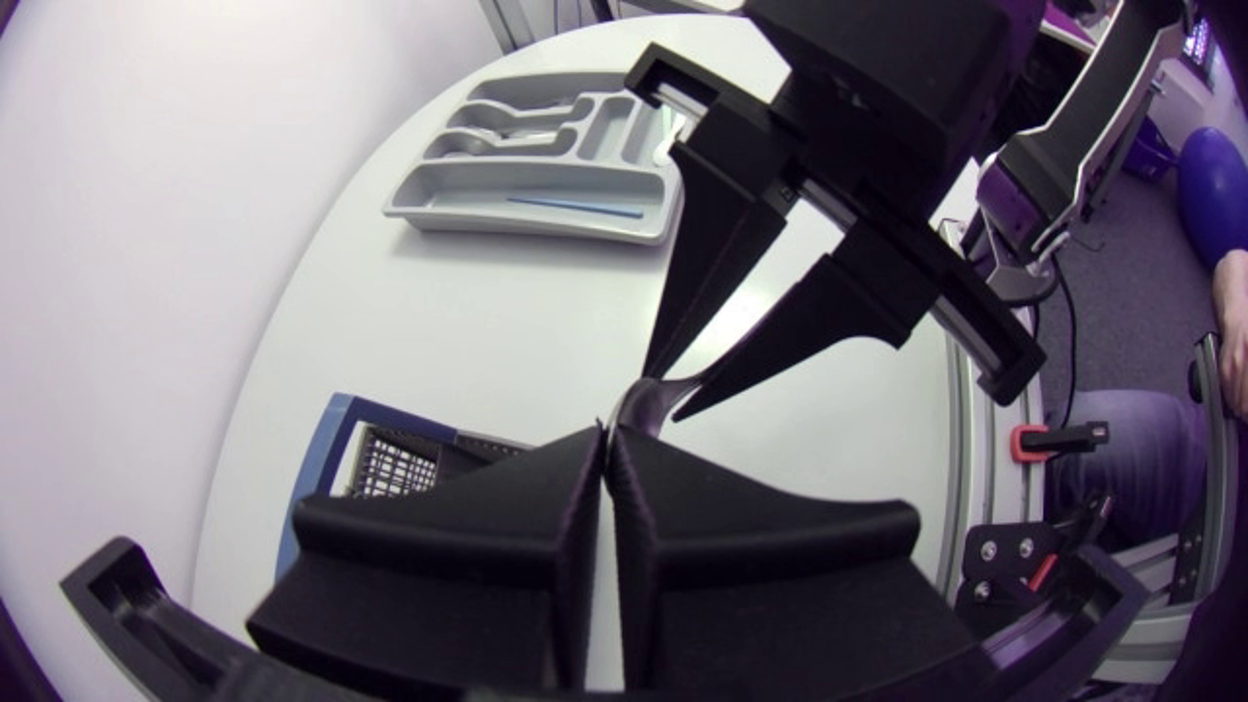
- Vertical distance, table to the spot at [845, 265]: 10 inches
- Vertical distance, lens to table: 14 inches
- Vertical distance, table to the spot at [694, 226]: 10 inches
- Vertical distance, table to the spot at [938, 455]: 0 inches
